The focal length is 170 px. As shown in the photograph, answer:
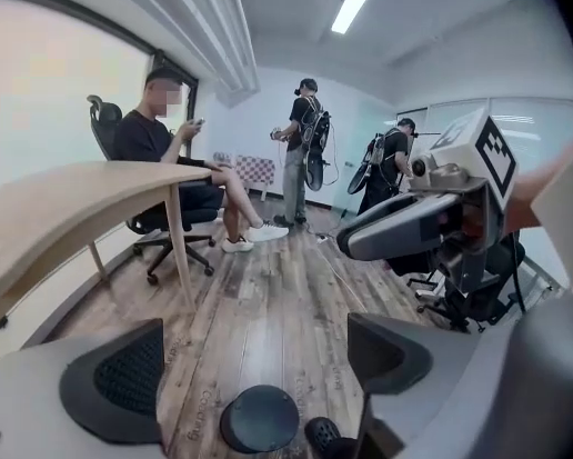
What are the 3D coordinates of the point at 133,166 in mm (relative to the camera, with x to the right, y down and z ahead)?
(-526, -237, 426)

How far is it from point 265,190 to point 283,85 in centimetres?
199.7

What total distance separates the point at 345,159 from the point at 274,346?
335.9cm

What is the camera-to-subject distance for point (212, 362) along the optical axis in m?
0.565

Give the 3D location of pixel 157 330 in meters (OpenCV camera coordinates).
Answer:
(-0.061, 0.049, 0.058)

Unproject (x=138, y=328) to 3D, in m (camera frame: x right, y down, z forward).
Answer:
(-0.063, 0.043, 0.048)

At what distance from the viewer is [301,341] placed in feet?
2.629

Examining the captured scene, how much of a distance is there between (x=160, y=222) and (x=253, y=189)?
2724 mm

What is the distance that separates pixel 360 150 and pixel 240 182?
2985 mm

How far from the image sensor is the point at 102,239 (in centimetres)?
85.3

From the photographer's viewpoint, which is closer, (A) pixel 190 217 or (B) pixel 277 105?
(A) pixel 190 217

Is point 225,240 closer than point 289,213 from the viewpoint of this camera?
Yes

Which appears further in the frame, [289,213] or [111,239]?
[289,213]

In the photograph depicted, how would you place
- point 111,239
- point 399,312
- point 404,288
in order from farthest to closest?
point 404,288
point 399,312
point 111,239

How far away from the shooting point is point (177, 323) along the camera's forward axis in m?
0.662

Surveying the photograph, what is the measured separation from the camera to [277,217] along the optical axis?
2.305 meters

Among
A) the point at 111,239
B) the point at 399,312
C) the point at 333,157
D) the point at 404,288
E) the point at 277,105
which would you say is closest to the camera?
the point at 111,239

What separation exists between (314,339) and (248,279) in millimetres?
588

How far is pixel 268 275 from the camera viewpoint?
1.235 meters

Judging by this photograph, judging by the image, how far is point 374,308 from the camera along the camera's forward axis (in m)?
1.178

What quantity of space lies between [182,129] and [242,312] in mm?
1034

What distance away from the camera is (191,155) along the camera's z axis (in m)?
2.082

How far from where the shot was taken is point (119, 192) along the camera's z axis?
20.0 centimetres
